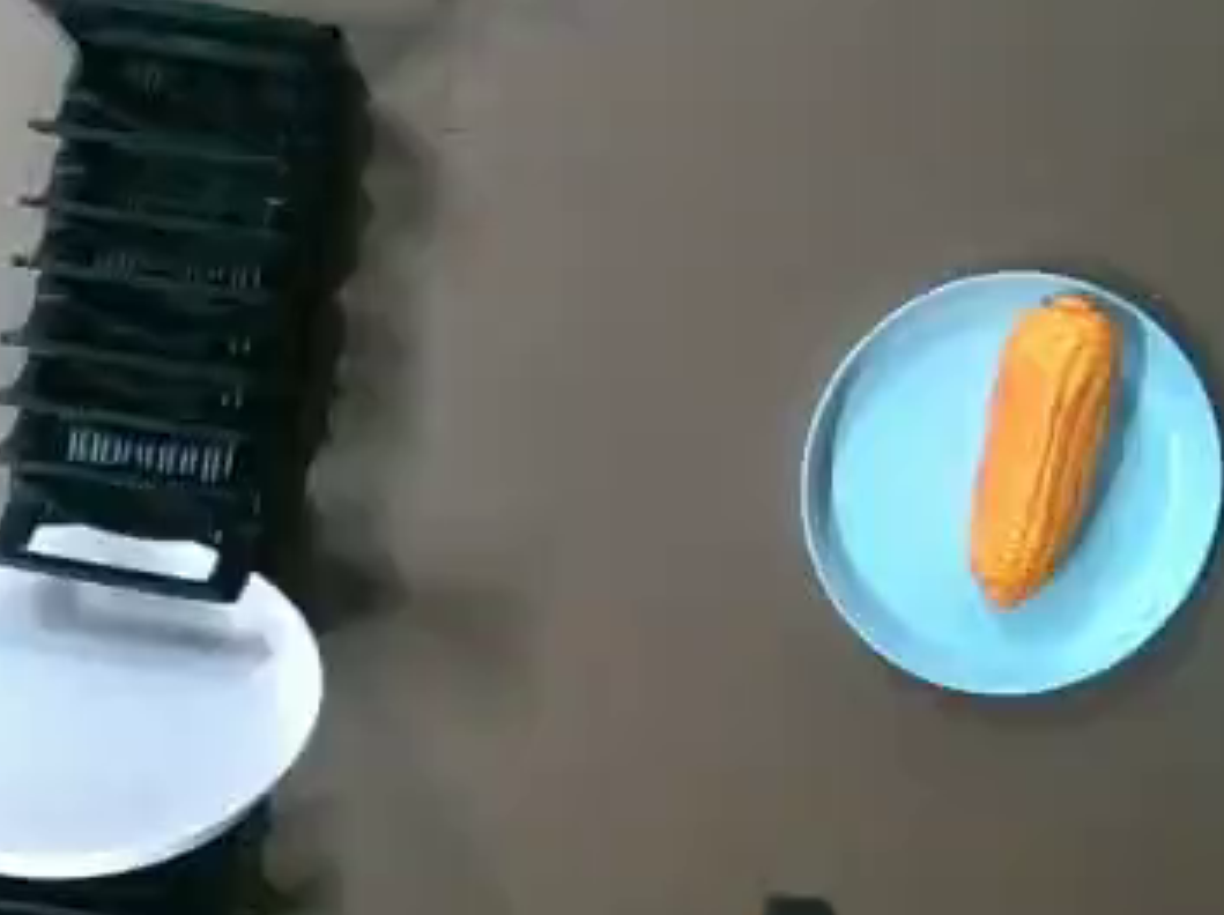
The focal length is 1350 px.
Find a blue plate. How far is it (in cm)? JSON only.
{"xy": [896, 441], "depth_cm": 58.9}
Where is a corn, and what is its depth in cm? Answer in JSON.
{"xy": [1041, 434], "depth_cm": 55.4}
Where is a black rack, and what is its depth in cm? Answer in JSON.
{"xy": [192, 244], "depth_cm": 55.4}
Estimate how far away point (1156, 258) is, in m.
0.587
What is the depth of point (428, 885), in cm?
60.7
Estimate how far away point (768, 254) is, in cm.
58.5
